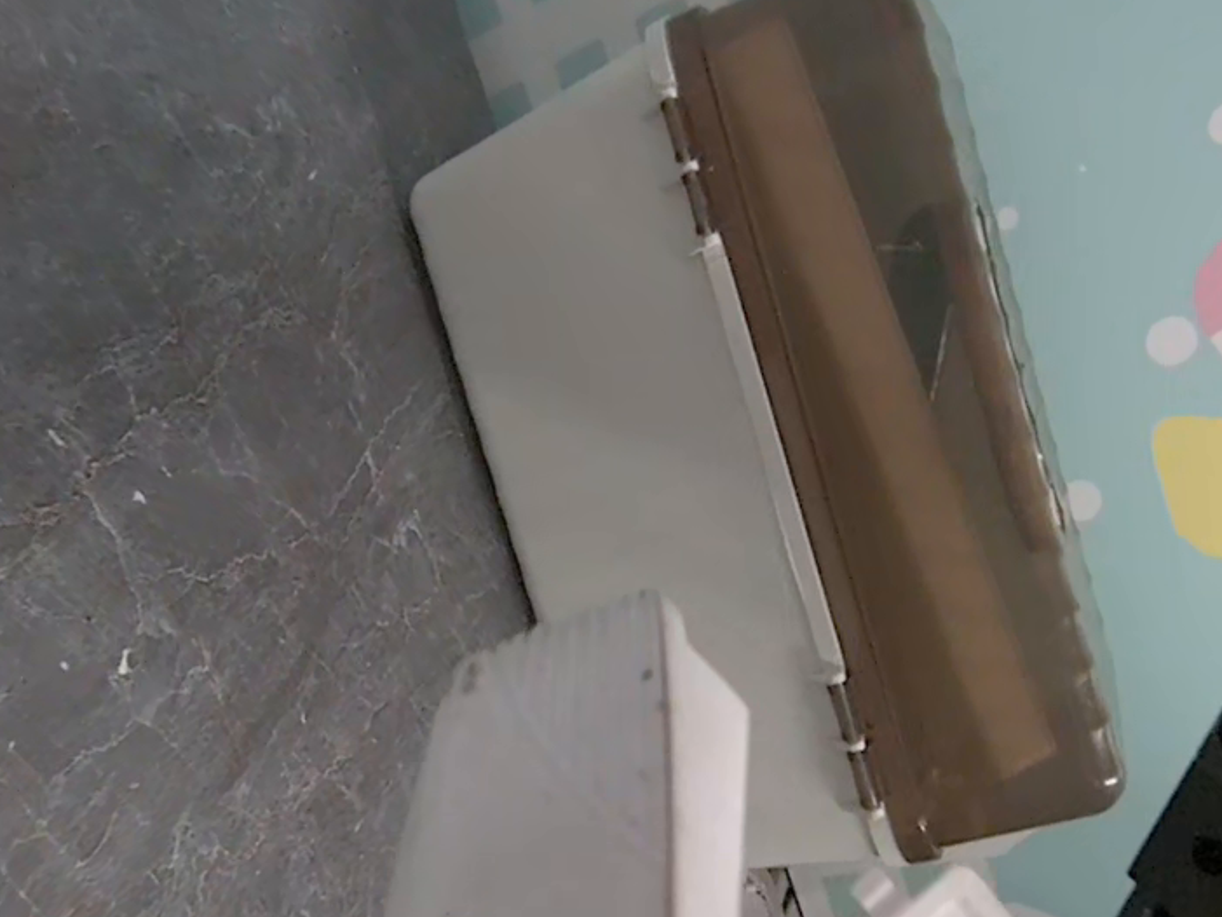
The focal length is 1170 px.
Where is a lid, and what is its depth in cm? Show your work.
Pixel: (827, 124)
Edge pixels: (778, 433), (1028, 364)
Span in pixels = sqrt((1028 - 778)^2 + (433 - 364)^2) = 259 px
True span: about 9.2 cm
Distance = focal length * true span / span in pixels = 1170 * 9.2 / 259 = 41.6 cm
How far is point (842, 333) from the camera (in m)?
0.45
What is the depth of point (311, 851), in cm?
36.7
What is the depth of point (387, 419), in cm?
46.6
